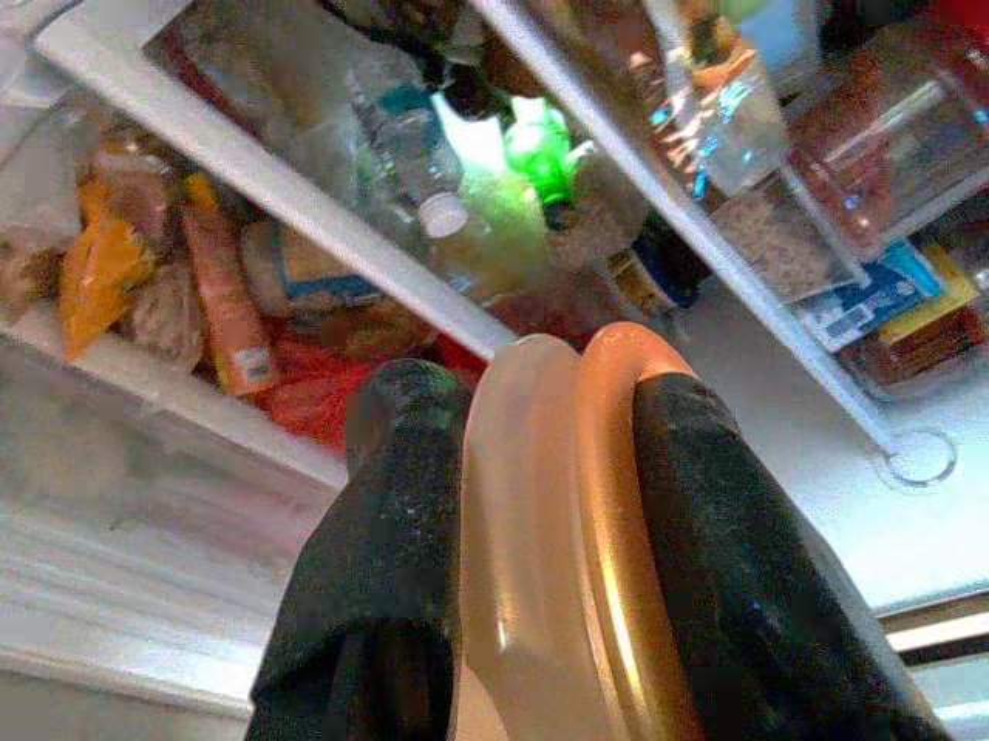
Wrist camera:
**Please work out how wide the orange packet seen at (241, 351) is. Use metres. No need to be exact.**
0.03 metres

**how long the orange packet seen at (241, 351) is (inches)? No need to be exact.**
6 inches

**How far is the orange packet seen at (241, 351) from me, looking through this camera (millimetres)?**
478 millimetres

